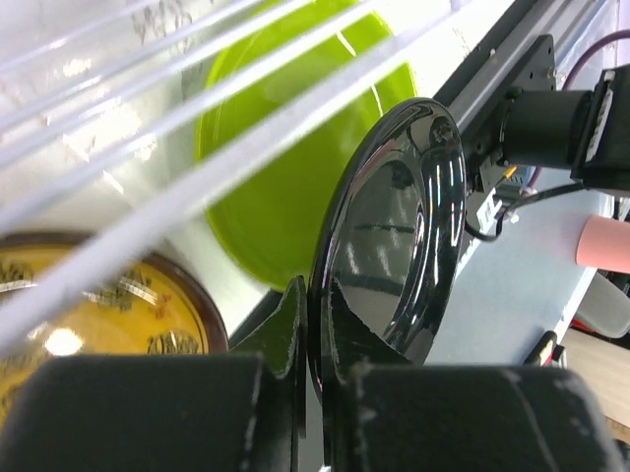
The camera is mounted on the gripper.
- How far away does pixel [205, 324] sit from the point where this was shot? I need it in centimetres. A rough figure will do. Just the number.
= 18
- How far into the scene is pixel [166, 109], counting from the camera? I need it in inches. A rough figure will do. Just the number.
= 6
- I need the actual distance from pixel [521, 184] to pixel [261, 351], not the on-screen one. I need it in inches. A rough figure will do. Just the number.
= 15
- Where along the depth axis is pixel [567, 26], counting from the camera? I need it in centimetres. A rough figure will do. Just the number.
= 39
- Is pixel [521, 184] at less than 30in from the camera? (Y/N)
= Y
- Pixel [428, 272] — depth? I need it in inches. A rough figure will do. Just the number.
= 9
